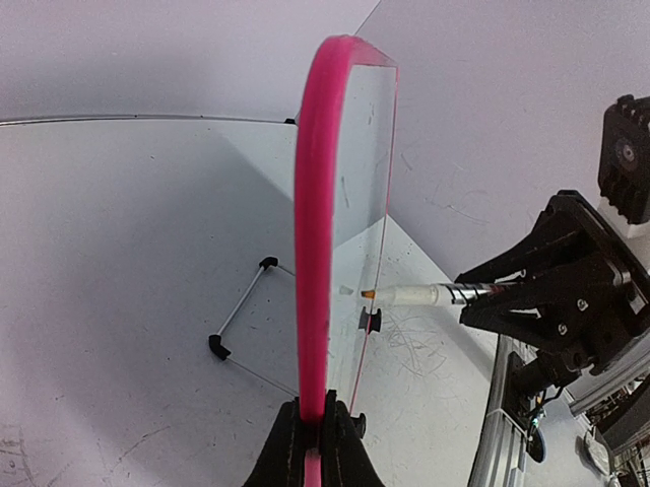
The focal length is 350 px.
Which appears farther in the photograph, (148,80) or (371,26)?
(371,26)

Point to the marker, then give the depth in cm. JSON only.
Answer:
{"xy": [416, 295], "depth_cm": 14.2}

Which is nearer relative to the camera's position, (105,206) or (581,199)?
(581,199)

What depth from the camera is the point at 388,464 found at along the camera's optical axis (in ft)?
1.002

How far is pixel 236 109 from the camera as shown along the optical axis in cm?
68.0

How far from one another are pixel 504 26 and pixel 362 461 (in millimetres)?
813

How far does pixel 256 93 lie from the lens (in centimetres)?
69.0

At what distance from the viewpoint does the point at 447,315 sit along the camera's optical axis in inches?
23.87

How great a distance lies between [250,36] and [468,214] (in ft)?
1.883

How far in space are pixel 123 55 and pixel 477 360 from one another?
775mm

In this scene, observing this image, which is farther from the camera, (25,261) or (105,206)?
(105,206)

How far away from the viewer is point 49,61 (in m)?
0.324

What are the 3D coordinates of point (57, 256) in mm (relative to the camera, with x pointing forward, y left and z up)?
(256, 238, -17)

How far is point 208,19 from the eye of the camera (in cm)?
46.5

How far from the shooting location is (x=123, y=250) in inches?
12.19

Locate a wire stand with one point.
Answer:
(244, 304)

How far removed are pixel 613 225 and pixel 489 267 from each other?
0.078 metres

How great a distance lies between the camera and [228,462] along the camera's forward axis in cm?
22.7

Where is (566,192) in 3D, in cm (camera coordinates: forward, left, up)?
(17.7, -15.7, 2.8)
